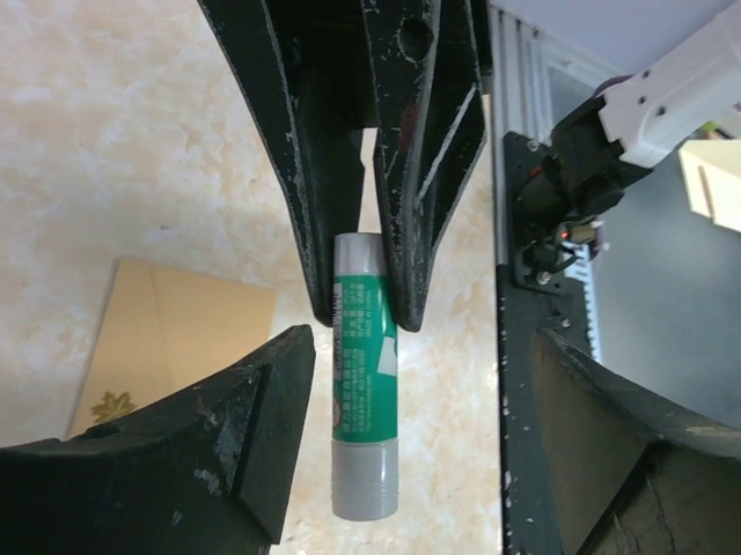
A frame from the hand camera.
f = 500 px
(1) which way to nudge the arm for the glue stick, left or right
Solution: I'm going with left.
(2) What forward distance along the approach axis separates the fingertips from the envelope at x=186, y=318?
Solution: The envelope at x=186, y=318: 12.6 centimeters.
(3) right shift needed to reach the small white cap at x=364, y=463? Write 1 for yes and 0 for no.
Solution: 0
(4) Does the TCP fall short of the gold maple leaf after 15 centimeters along its heading? Write 1 for yes and 0 for no.
Solution: 0
